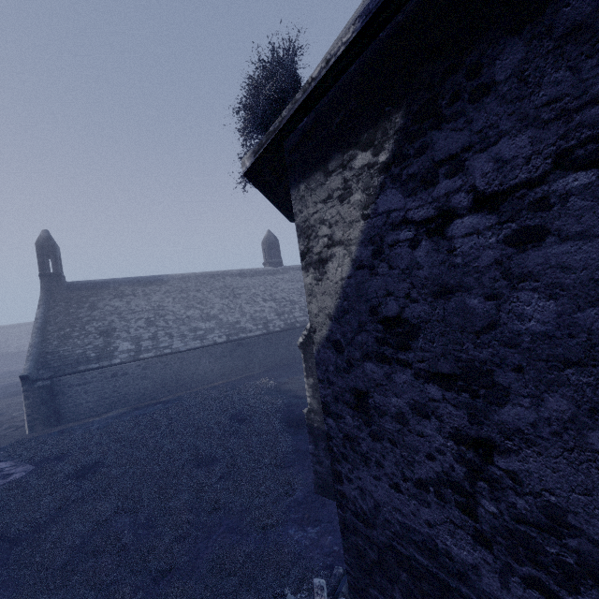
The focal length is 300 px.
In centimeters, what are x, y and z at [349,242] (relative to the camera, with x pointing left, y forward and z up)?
(-55, 328, 62)

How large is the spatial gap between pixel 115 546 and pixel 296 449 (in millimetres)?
5508

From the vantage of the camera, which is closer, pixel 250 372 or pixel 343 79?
pixel 343 79

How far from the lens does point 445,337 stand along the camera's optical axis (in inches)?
96.4

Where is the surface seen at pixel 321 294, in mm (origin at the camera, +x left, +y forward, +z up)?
(-283, 3854, 66)

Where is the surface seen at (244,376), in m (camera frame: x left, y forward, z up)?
(4.15, 22.69, -5.85)

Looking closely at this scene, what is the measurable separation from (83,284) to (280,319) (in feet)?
51.6

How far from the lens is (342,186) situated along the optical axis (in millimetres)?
3271

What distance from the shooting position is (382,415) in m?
3.18

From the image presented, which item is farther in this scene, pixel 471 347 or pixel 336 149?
pixel 336 149

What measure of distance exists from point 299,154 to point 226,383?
65.6ft

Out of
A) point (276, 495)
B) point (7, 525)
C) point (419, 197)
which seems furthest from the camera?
point (7, 525)

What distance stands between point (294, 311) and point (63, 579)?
72.7 feet

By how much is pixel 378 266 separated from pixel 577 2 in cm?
198

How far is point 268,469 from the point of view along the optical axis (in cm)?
915

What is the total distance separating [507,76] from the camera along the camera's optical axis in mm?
1865

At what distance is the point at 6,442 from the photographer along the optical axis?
15.7 m

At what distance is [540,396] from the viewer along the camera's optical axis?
1.93m

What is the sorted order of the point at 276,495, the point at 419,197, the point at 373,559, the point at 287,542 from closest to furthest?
the point at 419,197 < the point at 373,559 < the point at 287,542 < the point at 276,495

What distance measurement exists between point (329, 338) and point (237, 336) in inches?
797

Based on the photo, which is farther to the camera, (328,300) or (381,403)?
(328,300)

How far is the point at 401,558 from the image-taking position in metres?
3.21

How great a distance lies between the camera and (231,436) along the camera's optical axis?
11.7 meters
